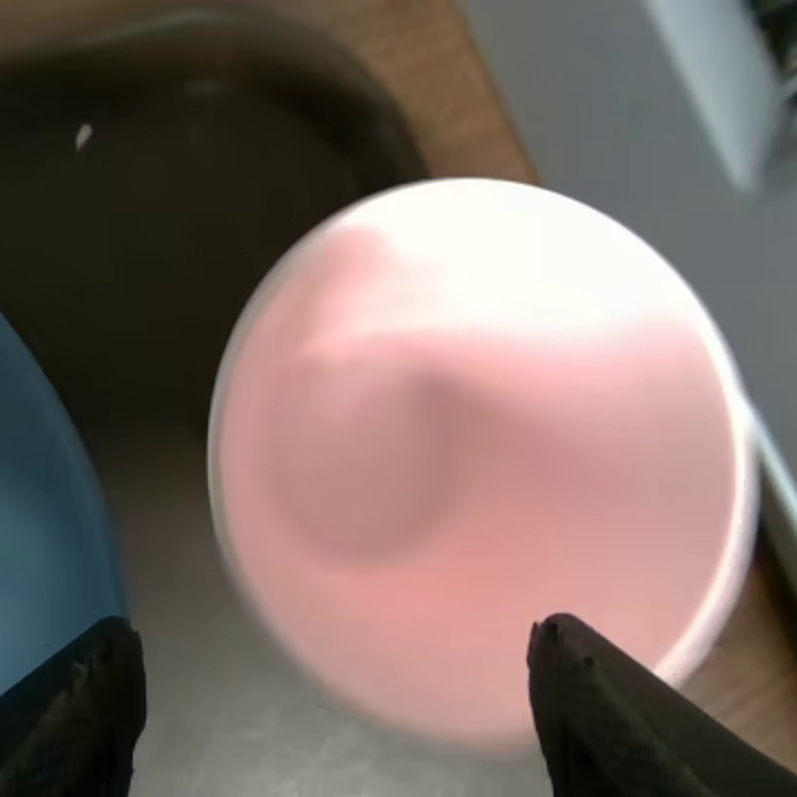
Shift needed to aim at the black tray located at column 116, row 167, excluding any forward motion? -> left: 52 mm, up: 46 mm
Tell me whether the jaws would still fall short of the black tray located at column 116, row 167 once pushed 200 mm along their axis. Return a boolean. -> false
